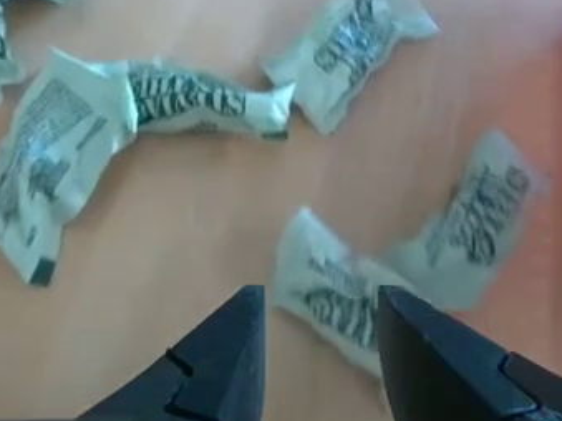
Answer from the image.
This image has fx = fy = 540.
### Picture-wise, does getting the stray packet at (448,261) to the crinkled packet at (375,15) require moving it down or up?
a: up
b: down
a: up

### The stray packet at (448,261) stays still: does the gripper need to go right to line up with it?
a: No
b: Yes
b: Yes

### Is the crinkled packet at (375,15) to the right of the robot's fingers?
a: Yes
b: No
a: Yes

